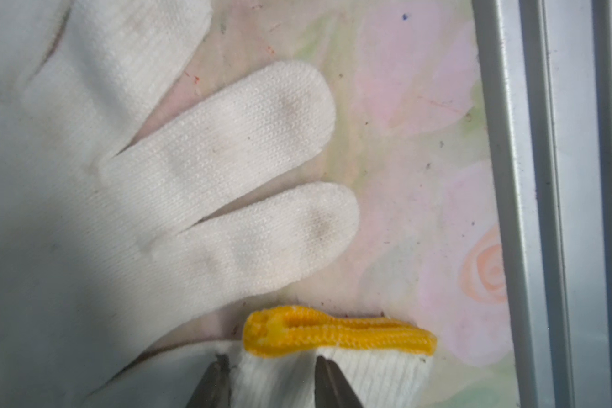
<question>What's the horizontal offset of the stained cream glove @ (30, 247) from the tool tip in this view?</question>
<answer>6.9 cm left</answer>
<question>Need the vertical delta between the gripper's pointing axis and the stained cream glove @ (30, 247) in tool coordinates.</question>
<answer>3.6 cm up</answer>
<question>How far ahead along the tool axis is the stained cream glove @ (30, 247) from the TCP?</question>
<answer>0.9 cm</answer>
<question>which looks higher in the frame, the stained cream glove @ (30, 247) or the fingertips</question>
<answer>the stained cream glove @ (30, 247)</answer>
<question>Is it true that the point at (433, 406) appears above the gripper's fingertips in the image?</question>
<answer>no</answer>
